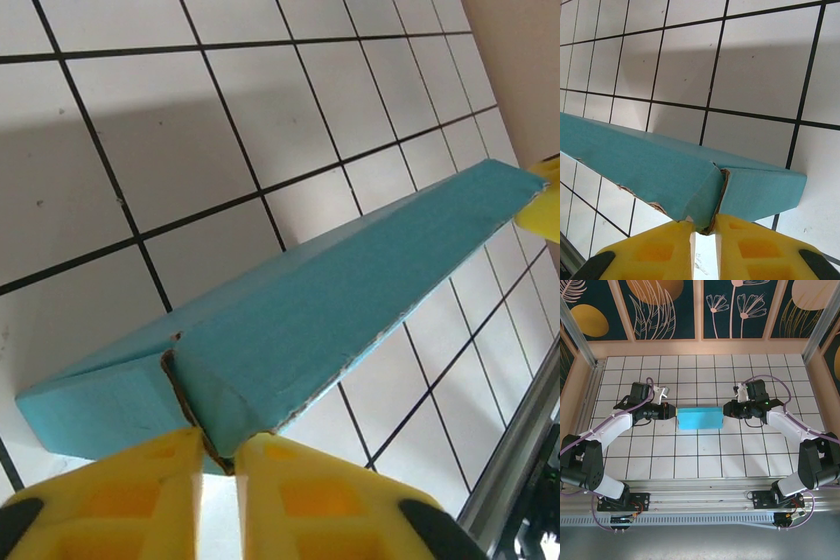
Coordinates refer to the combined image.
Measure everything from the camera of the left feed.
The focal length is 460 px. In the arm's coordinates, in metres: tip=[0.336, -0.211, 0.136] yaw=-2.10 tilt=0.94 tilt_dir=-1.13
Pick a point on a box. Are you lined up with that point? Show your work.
Box: at (307, 327)
Going straight down, the gripper lands at: (112, 438)
Offset right in the image ≈ 0.017 m
Offset up in the image ≈ 0.026 m
Image right, in the arm's axes = (cos(yaw), sin(yaw)) = (cos(-2.10), sin(-2.10)) = (-0.505, -0.863)
Image up, in the arm's axes = (-sin(yaw), cos(yaw)) = (0.863, -0.505)
Move = offset right · image right + offset up · image up = 0.017 · (-0.505, -0.863) + 0.026 · (0.863, -0.505) = (0.014, -0.028) m
New position = tip + move = (0.336, -0.211) + (0.014, -0.028) = (0.350, -0.239) m
Length of the move = √(0.014² + (-0.028)²) = 0.031 m
Lined up (within 0.02 m)? 0.031 ≥ 0.02, so no
